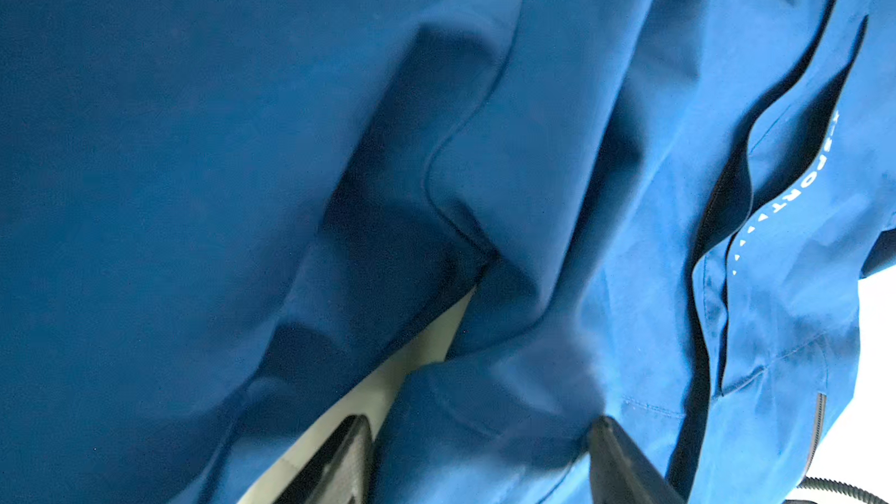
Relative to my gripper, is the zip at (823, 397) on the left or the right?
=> Confirmed: right.
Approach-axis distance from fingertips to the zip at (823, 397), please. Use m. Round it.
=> Approximately 0.09 metres.
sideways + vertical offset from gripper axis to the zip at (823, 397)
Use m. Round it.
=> You'd move 0.20 metres to the right and 0.10 metres down.
